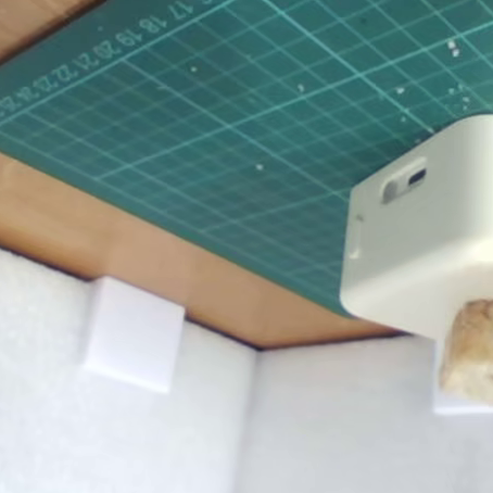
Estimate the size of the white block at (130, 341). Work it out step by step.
Real size: about 6.7 cm
Opposite edges: (122, 380), (141, 290)
Size in the image = sqrt((141 - 122)^2 + (380 - 290)^2) = 92 px
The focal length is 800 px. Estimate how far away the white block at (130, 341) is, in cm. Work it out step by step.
Distance from the camera = focal length * real size / size in the image = 800 * 6.7 / 92 = 58.3 cm
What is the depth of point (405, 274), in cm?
33.1
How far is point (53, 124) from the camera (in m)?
0.379
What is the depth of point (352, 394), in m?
0.603
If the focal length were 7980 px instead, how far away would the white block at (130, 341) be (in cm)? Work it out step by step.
Distance from the camera = focal length * real size / size in the image = 7980 * 6.7 / 92 = 581.2 cm
